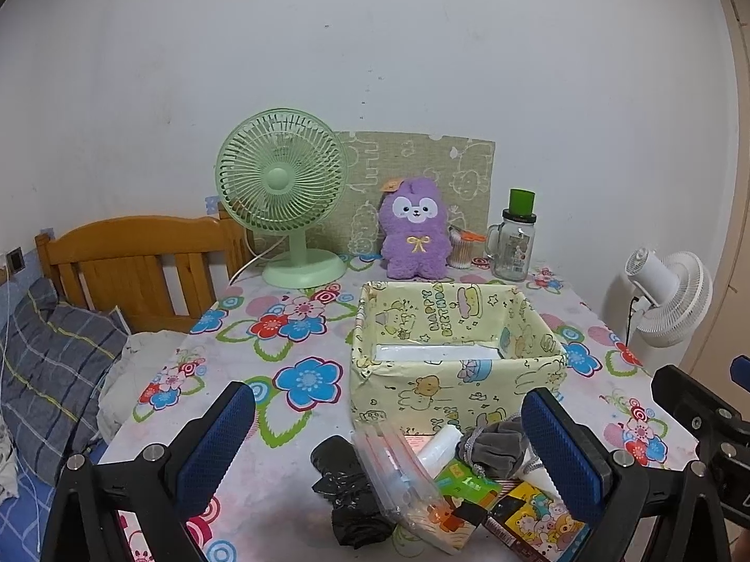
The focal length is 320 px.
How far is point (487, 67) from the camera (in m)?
0.56
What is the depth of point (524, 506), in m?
0.20
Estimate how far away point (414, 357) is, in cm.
39.5
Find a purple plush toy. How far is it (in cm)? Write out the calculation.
Pixel: (413, 214)
Opposite edges: (385, 232), (447, 226)
Size in pixels = √((447 − 385)² + (232 − 226)²) = 62 px
Physical size ≈ 12.6 cm
Distance from the camera = focal length × physical size / size in pixels = 320 × 12.6 / 62 = 65.0 cm
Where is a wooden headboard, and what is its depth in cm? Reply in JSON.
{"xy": [116, 254], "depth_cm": 68.5}
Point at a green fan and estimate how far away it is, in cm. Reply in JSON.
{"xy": [282, 167], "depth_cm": 44.6}
